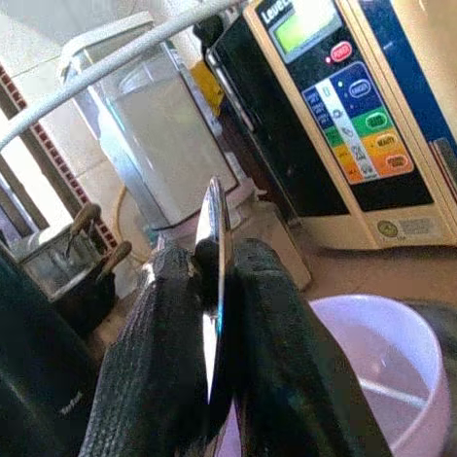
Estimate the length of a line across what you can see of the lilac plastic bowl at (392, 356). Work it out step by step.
Actual span ≈ 10.2 cm
Edge pixels: (359, 296), (442, 447)
Apparent span = √((442 − 359)² + (447 − 296)²) = 172 px
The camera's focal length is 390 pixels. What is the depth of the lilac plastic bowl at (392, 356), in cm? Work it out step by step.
Depth = focal length × actual span ÷ apparent span = 390 × 10.2 ÷ 172 = 23.1 cm
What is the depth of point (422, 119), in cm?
29.0
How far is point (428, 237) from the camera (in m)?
0.340
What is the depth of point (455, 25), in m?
0.265
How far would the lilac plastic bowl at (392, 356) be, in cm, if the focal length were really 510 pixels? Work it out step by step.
Depth = focal length × actual span ÷ apparent span = 510 × 10.2 ÷ 172 = 30.2 cm
